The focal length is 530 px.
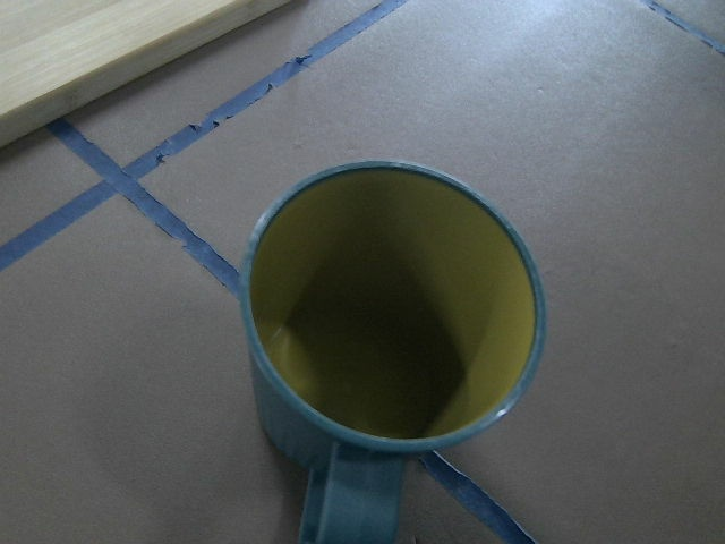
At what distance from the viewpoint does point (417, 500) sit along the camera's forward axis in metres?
0.206

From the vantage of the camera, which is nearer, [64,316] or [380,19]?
[64,316]

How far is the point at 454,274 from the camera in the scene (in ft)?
0.601

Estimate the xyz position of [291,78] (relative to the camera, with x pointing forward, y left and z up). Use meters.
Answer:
(0.299, 0.041, 0.111)

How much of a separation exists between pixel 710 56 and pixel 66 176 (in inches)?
17.35

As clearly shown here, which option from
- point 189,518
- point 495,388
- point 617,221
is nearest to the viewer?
point 495,388

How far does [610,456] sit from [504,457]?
1.94 inches

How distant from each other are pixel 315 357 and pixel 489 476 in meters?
0.086

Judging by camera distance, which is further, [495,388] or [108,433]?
[108,433]

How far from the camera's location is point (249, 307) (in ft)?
0.429

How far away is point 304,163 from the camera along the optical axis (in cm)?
27.2

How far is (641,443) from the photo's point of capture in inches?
9.21

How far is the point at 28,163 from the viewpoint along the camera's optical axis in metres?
0.243

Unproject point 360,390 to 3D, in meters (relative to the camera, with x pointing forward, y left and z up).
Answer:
(0.216, 0.001, -0.047)

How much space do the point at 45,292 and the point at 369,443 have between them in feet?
0.541

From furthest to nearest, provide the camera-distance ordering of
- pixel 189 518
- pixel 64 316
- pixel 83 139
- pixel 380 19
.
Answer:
pixel 380 19 > pixel 83 139 > pixel 64 316 > pixel 189 518

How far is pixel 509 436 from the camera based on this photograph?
0.224 meters

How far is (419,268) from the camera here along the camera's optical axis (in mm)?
192

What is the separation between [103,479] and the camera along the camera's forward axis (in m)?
0.189

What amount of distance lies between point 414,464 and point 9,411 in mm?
154

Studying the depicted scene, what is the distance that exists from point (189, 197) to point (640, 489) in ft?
0.786

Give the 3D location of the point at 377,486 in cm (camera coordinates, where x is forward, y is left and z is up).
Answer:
(12.7, -0.4, -5.1)
